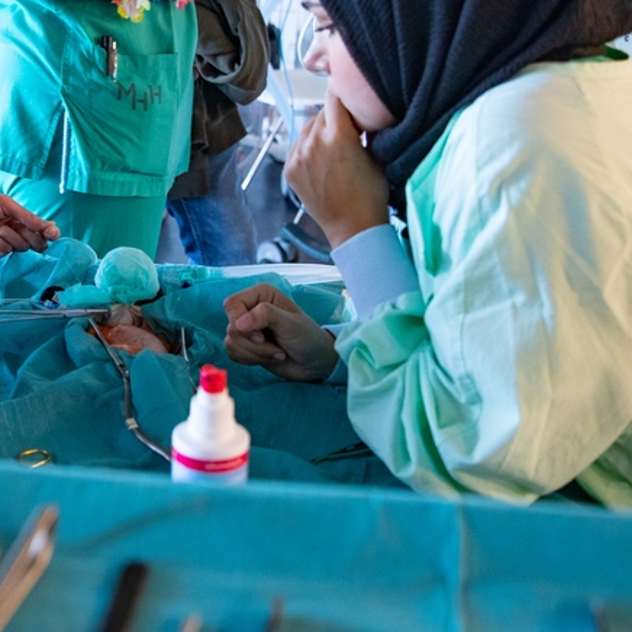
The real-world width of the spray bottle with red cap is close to 0.07 m.
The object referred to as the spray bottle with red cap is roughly 0.10 m long.
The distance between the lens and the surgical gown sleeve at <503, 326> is 1.63 m.
